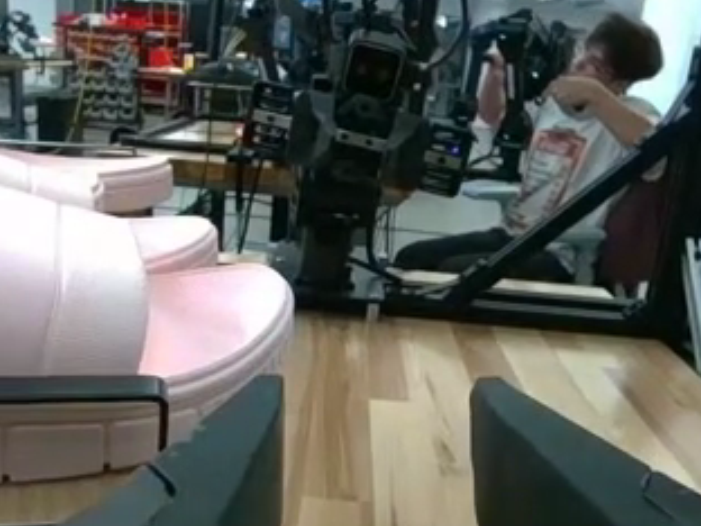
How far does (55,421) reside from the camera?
16.2 centimetres

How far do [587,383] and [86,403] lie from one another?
58.1cm

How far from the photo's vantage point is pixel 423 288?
0.805 meters

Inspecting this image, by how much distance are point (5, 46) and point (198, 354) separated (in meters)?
5.326

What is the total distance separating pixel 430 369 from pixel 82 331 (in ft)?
1.688

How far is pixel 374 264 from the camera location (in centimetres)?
80.8

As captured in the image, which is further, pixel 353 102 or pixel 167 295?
pixel 353 102

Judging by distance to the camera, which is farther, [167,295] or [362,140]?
[362,140]

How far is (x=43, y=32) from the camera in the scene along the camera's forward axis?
190.81 inches

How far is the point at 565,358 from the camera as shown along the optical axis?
2.364 feet

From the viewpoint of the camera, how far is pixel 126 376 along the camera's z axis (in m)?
0.170

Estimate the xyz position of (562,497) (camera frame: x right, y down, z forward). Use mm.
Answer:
(21, 23, 71)

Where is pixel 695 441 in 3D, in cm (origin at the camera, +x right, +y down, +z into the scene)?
(26.9, 14.0, 57.2)

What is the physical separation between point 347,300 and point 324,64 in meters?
0.247

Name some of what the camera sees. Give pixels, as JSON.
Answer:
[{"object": "seated person", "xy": [587, 111]}]

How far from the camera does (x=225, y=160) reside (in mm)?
1840

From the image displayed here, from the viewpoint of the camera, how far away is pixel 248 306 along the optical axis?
233mm

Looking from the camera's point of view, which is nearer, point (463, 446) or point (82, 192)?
point (82, 192)
